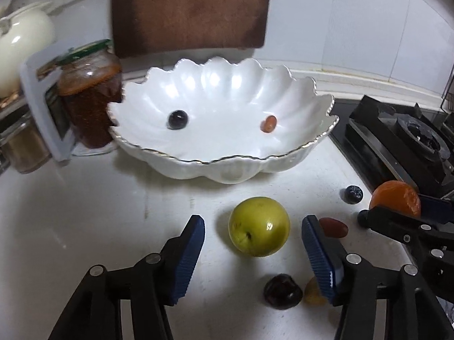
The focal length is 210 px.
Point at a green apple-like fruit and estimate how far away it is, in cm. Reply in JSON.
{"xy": [259, 225], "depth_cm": 13.8}
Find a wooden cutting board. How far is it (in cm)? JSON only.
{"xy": [166, 5], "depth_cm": 22.9}
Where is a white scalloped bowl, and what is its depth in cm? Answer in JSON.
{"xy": [222, 145], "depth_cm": 25.3}
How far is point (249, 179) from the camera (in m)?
0.225
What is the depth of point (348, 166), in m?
0.254
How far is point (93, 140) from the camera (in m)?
0.227
